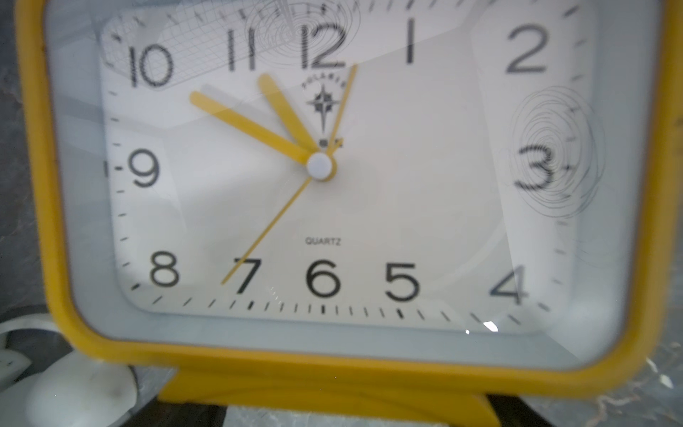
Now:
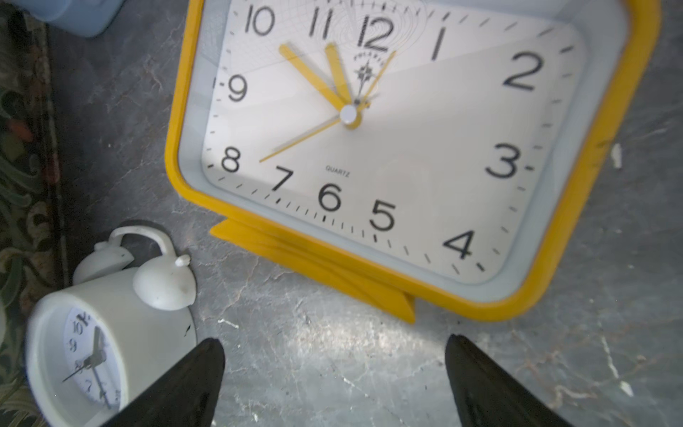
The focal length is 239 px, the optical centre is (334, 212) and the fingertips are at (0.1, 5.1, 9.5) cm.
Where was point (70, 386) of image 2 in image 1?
out of view
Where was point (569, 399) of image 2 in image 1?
[613, 408]
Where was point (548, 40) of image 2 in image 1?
[546, 5]
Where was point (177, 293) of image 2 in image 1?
[105, 403]
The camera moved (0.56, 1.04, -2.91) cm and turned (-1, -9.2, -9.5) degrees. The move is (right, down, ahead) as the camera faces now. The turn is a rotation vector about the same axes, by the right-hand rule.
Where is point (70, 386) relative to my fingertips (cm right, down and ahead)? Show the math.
In image 1: out of view, so can't triangulate
Depth by eye ≈ 14.9 cm
Right of the camera ≈ -16.5 cm
Down from the camera ≈ 10.1 cm
From the fingertips = (right, down, depth) - fingertips = (-16.5, 10.1, 14.9) - (0.1, 5.1, 9.5) = (-16.6, 5.0, 5.4) cm
Between the fingers? no
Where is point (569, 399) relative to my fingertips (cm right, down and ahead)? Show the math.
In image 1: (613, 408)
Lens distortion: small
Without the rotation = (613, 408) rotated by (1, 9.2, 9.5) degrees = (670, 500)
Shift in x = 670 - 569 = 101 px
Pixels from centre = 670 - 334 = 336 px
Depth = (focal length * move right - pixels from centre * move ahead) / shift = (239 * 0.56 - 336 * (-2.91)) / 101 = (133.84 - (-977.76)) / 101 = 1111.6 / 101 = 11.0 cm
Right of the camera ≈ 10.9 cm
Down from the camera ≈ 8.0 cm
From the fingertips = (right, down, depth) - fingertips = (10.9, 8.0, 11.0) - (0.1, 5.1, 9.5) = (10.8, 2.9, 1.5) cm
Between the fingers? no
